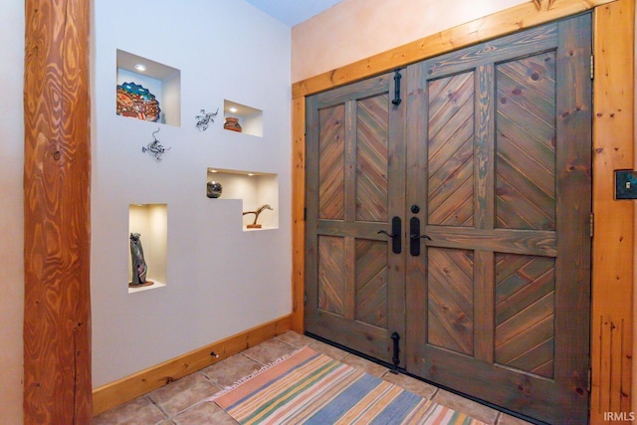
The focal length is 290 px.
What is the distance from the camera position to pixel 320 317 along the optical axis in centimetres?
268

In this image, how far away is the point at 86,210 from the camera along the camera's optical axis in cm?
150

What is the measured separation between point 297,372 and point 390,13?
2.77 meters

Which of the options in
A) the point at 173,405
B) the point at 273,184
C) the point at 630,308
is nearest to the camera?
the point at 630,308

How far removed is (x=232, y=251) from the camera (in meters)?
2.40

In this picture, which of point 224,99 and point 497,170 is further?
point 224,99

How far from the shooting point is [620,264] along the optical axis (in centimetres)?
143

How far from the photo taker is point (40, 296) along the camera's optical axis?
138 cm

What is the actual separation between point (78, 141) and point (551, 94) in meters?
2.51

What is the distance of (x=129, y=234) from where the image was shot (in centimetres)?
198

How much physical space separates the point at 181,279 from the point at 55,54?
144cm

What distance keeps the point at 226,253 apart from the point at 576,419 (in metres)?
2.39

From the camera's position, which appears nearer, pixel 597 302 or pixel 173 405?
pixel 597 302

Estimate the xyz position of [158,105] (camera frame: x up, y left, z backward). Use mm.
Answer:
(806, 1198, -2191)

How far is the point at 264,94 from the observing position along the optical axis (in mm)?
2629

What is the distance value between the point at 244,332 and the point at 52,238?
5.07 ft

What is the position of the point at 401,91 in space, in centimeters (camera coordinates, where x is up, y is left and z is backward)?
(89, -61, -215)

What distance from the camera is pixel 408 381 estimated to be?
2.06m

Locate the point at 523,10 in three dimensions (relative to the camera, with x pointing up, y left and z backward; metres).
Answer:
(1.15, -1.17, -1.67)

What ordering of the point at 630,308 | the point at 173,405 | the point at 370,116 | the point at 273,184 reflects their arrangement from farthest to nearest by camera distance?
1. the point at 273,184
2. the point at 370,116
3. the point at 173,405
4. the point at 630,308

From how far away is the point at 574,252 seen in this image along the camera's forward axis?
156cm

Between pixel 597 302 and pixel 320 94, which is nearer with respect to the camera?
pixel 597 302

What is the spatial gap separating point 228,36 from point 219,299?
2.11 m
